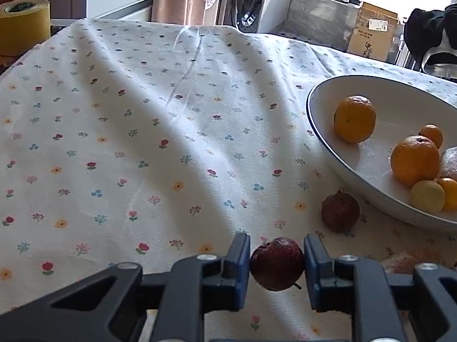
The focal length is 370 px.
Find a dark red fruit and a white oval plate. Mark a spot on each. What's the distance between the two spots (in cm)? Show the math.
Dark red fruit: pixel (278, 260), depth ≈ 12.9 cm
White oval plate: pixel (404, 108), depth ≈ 36.3 cm
Difference in the image plane ≈ 15.7 cm
Depth difference = 36.3 - 12.9 = 23.4 cm
Distance = √(difference in the image plane² + depth difference²) = √(15.7² + 23.4²) = 28.2 cm
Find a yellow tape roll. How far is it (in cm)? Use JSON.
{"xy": [22, 21], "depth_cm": 32.0}
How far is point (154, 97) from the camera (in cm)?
29.6
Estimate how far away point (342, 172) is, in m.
0.24
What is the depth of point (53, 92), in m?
0.28
